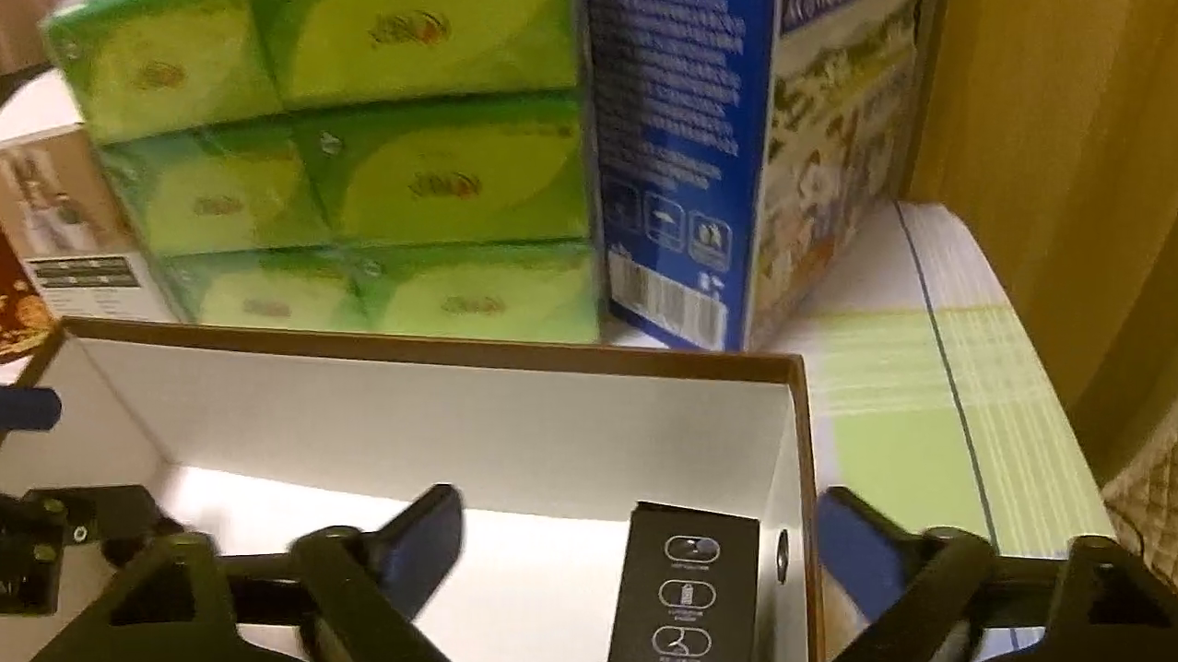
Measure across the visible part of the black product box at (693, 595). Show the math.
Actual size ≈ 4.2 cm
Endpoints: (619, 595), (756, 596)
Size in the image = √((756 − 619)² + (596 − 595)²) = 137 px
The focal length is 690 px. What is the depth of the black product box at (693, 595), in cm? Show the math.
Depth = focal length × actual size ÷ size in the image = 690 × 4.2 ÷ 137 = 21.2 cm
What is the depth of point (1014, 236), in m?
0.504
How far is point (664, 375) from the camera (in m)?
0.230
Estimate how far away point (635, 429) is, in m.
0.251
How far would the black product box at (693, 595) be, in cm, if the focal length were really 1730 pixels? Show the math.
Depth = focal length × actual size ÷ size in the image = 1730 × 4.2 ÷ 137 = 53.0 cm
